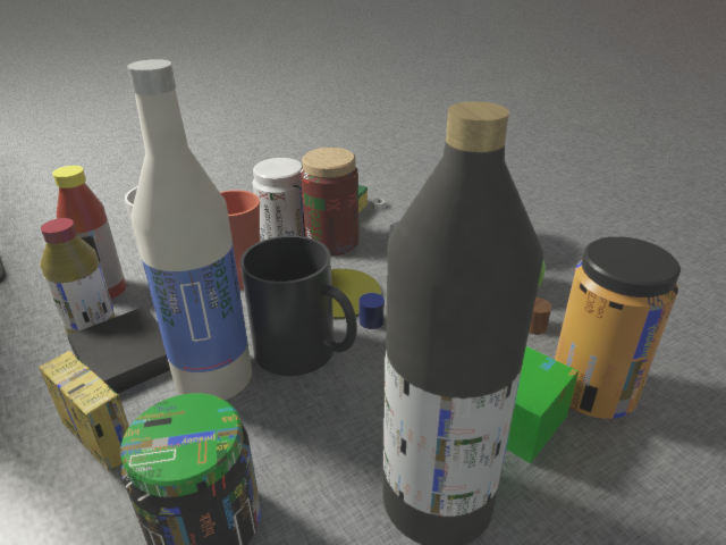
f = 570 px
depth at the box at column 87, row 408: 17.5 inches
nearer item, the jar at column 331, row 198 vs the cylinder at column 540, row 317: The cylinder
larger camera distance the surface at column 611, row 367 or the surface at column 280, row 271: The surface at column 280, row 271
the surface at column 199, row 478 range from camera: 14.1 inches
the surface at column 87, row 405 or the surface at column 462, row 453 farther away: The surface at column 87, row 405
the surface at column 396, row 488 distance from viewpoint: 16.2 inches
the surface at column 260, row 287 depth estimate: 20.4 inches
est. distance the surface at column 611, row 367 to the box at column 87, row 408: 16.8 inches
